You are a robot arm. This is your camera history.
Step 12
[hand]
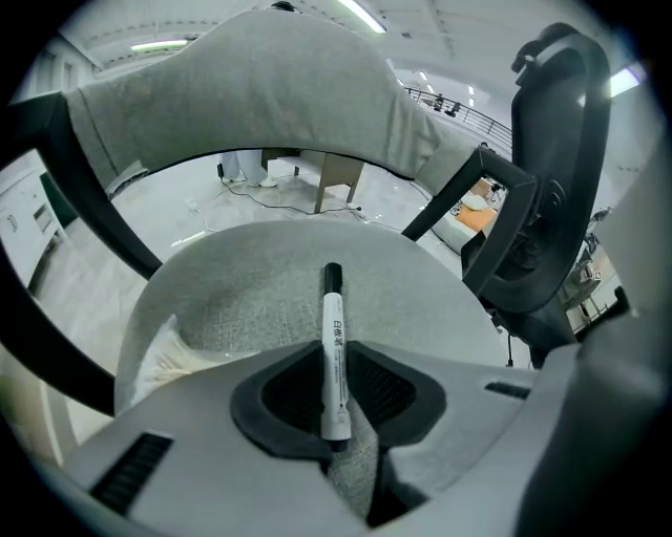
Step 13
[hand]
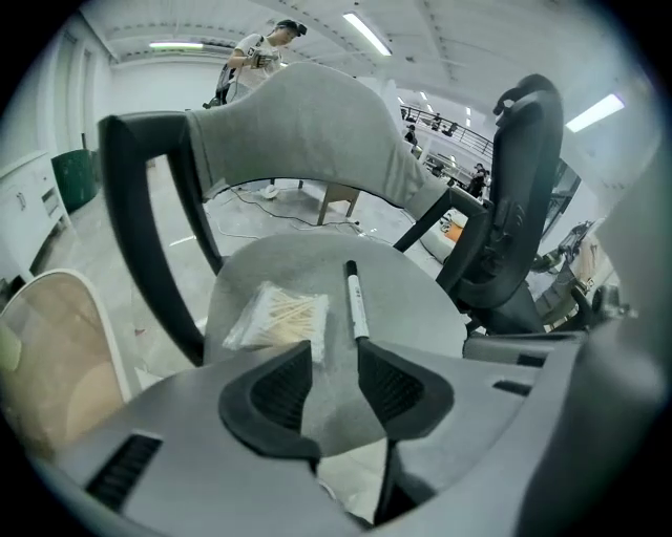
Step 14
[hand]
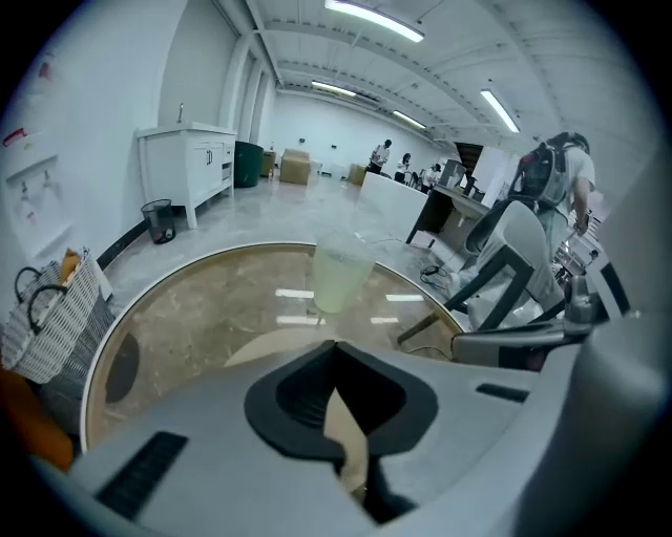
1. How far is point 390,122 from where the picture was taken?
3.998 m
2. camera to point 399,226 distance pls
2.319 m
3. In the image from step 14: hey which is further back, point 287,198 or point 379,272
Point 287,198
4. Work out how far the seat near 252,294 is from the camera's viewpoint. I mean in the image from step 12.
0.133 m
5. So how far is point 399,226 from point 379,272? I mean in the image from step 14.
2.236 m
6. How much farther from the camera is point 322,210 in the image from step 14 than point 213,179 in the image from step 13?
1.814 m
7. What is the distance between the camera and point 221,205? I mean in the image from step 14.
1.457 m
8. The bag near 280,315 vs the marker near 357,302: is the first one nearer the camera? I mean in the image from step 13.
Yes
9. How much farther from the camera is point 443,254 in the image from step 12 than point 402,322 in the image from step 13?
0.961 m
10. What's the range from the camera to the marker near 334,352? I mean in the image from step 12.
0.105 m
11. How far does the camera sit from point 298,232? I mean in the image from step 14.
1.365 m
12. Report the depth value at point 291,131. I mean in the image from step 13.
0.254 m
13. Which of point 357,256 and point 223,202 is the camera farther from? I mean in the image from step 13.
Point 223,202
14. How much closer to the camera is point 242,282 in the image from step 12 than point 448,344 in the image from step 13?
0.071 m
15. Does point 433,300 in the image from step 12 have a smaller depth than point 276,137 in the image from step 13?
Yes
